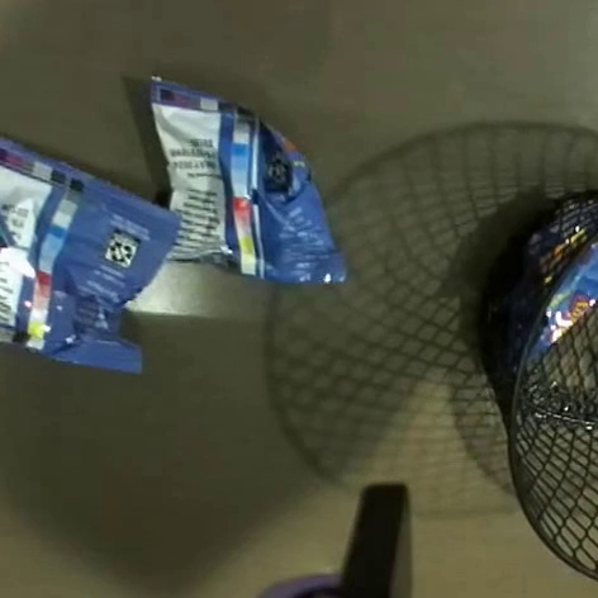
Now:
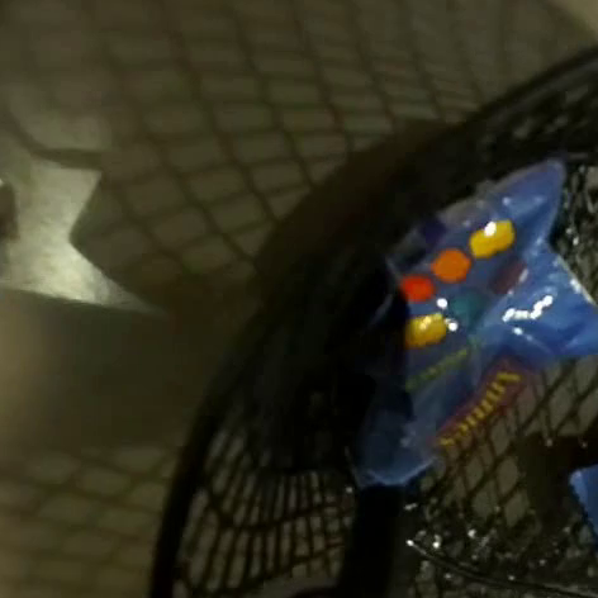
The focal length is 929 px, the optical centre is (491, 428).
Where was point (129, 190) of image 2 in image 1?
[405, 233]
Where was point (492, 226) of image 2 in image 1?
[576, 232]
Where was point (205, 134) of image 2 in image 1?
[431, 201]
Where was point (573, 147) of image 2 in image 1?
out of view
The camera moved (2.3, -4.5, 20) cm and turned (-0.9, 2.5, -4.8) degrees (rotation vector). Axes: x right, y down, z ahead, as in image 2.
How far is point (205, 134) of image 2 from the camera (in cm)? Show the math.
In image 1: (431, 201)
Lens distortion: small
Without the rotation = (431, 201) rotated by (0.9, -2.5, 4.8) degrees = (410, 179)
Disparity in x = 410 - 205 = 205 px
Pixels from centre = 410 - 491 = -81 px
Depth = (focal length · move right - pixels from centre · move ahead) / disparity = (929 · 2.3 - (-81) · 20) / 205 = (2136.7 - (-1620)) / 205 = 3756.7 / 205 = 18.3 cm
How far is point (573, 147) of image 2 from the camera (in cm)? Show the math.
In image 1: out of view, so can't triangulate
Depth ≈ 19.8 cm
